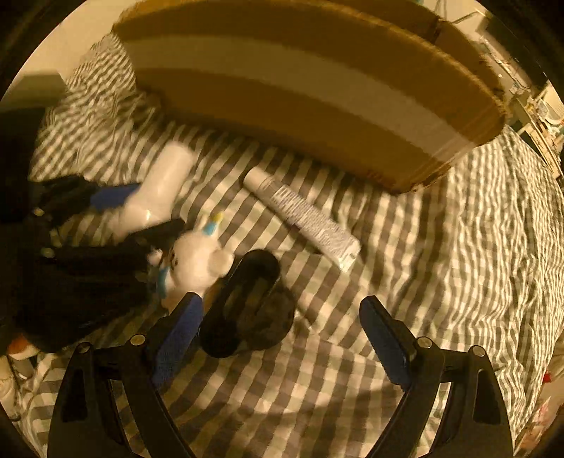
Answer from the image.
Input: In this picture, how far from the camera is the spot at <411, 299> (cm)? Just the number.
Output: 14.7
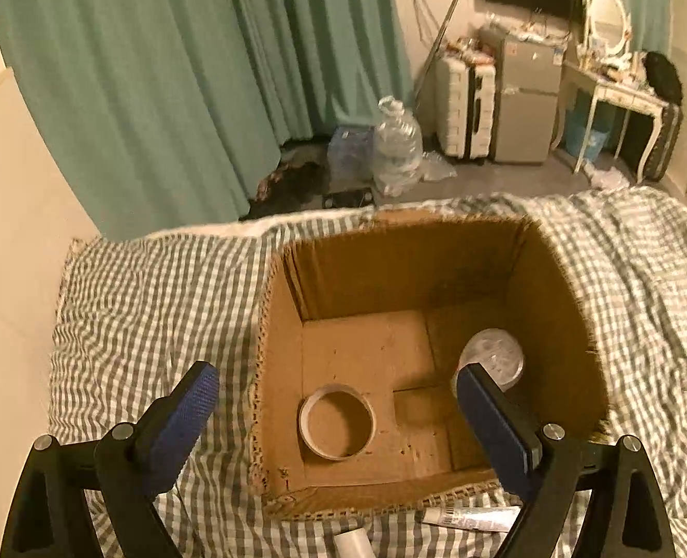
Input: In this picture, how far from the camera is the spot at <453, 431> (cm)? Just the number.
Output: 30.7
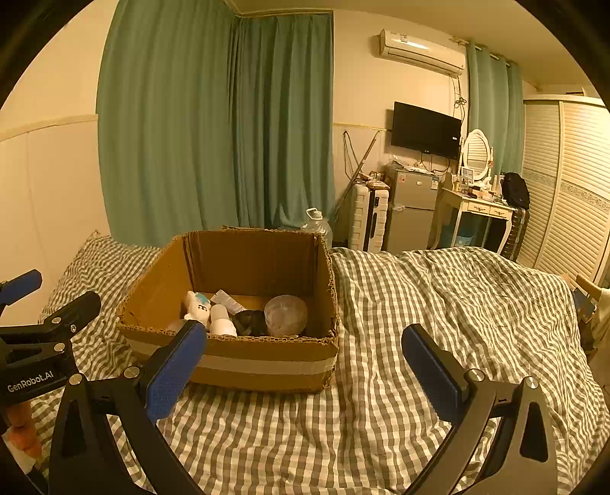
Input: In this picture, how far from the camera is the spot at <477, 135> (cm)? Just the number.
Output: 148.9
